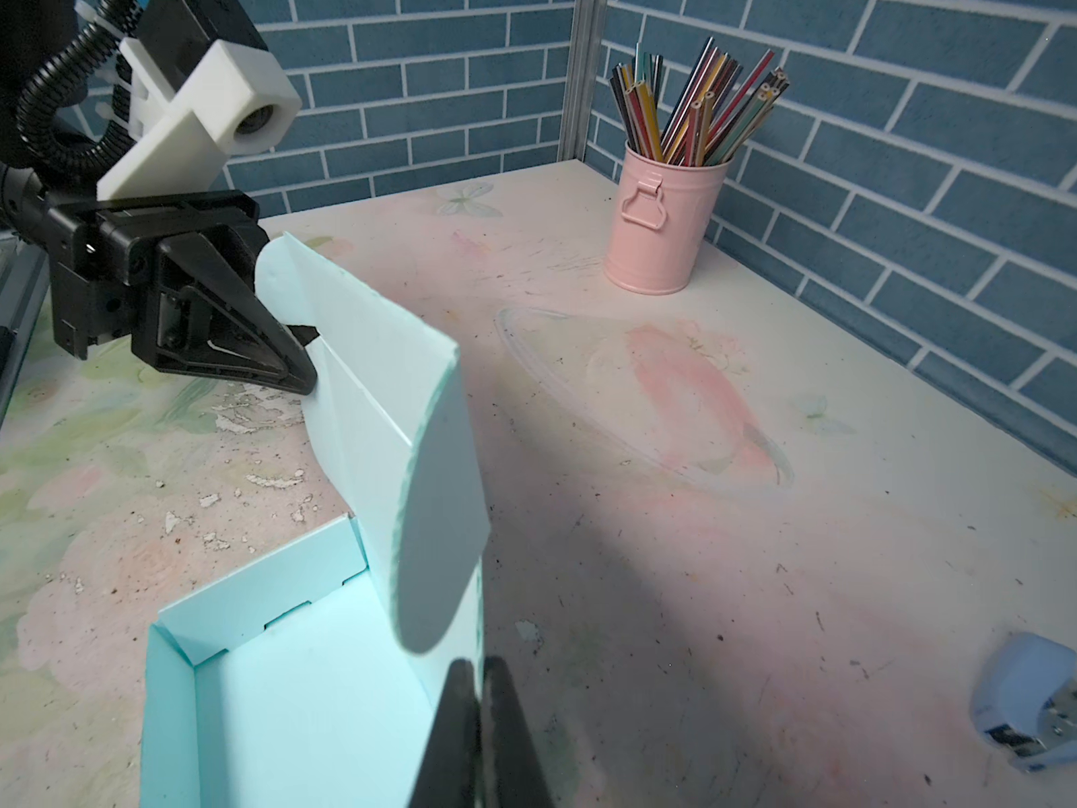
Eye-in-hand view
required jaw opening for the pink pencil cup @ (x=665, y=194) (centimeters) = 8
nearer item, the paper box @ (x=297, y=660) vs the pink pencil cup @ (x=665, y=194) = paper box
